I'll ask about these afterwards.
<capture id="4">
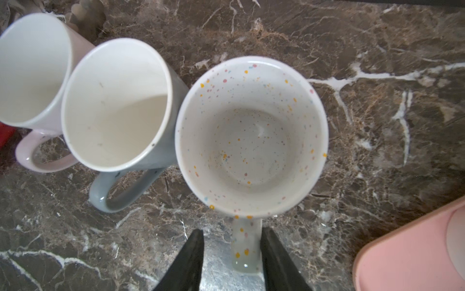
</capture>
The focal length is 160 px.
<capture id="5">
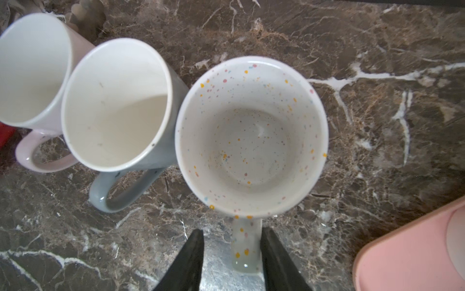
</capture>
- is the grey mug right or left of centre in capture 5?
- Left
